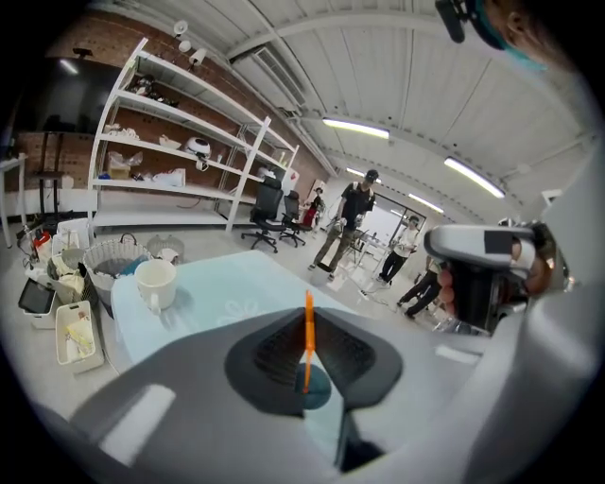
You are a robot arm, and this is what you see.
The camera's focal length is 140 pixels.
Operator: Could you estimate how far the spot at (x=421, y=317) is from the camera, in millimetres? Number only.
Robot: 2205
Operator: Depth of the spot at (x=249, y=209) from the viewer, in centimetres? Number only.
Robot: 303.5
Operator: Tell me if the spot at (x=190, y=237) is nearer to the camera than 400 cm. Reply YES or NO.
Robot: YES
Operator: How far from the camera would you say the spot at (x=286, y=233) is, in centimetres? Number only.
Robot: 322.6
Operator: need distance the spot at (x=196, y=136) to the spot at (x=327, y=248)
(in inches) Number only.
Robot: 105.9
